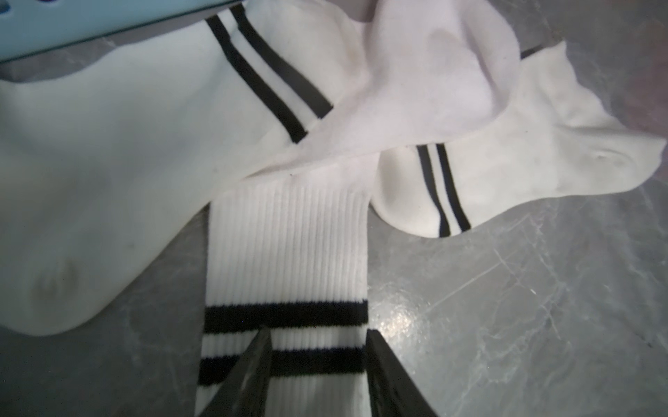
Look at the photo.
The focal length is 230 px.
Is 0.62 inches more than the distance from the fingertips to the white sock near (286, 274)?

no

